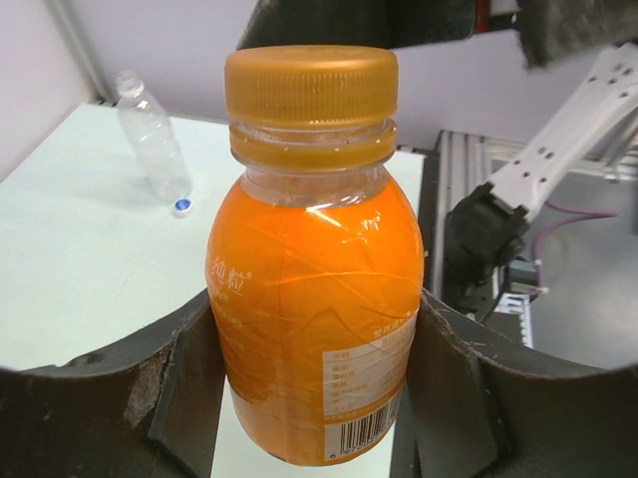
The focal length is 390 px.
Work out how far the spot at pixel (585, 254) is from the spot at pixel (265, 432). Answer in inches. ~24.6 inches
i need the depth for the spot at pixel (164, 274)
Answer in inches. ~21.8 inches
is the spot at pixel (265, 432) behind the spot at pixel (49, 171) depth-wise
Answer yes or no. no
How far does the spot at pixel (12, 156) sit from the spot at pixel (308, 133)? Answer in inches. ~32.2 inches
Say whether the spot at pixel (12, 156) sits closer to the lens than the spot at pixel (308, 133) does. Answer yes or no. no
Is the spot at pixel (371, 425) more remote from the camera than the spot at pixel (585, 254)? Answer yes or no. no
